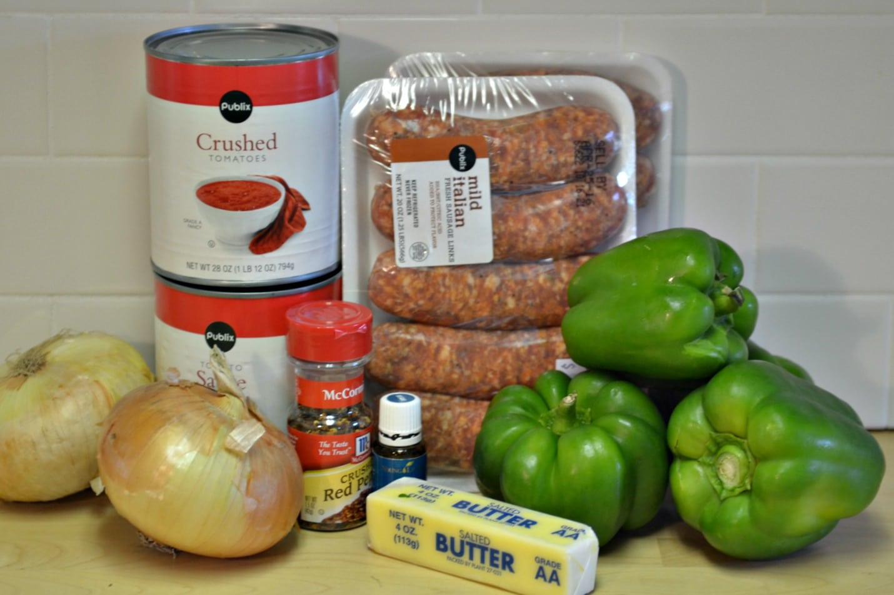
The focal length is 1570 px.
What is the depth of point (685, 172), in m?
0.85
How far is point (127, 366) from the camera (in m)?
0.79
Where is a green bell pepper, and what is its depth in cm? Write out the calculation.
Pixel: (768, 460)
Edges: (667, 444), (881, 480)
Apparent span = √((881 - 667)² + (480 - 444)²) = 217 px
Actual span ≈ 9.8 cm
Distance from the camera = focal length × actual span / apparent span = 1570 × 9.8 / 217 = 70.9 cm
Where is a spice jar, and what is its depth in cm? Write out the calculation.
Pixel: (331, 411)
Edges: (327, 300), (336, 529)
Apparent span = √((336 - 327)² + (529 - 300)²) = 229 px
Actual span ≈ 11.0 cm
Distance from the camera = focal length × actual span / apparent span = 1570 × 11.0 / 229 = 75.4 cm
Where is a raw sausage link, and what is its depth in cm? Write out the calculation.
Pixel: (540, 219)
Edges: (374, 223), (624, 217)
Apparent span = √((624 - 374)² + (223 - 217)²) = 250 px
Actual span ≈ 12.8 cm
Distance from the camera = focal length × actual span / apparent span = 1570 × 12.8 / 250 = 80.4 cm
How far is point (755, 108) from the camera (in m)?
0.84
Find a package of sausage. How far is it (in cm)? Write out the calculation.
Pixel: (478, 225)
Edges: (432, 464), (526, 75)
Apparent span = √((526 - 432)² + (464 - 75)²) = 400 px
Actual span ≈ 20.5 cm
Distance from the camera = focal length × actual span / apparent span = 1570 × 20.5 / 400 = 80.5 cm
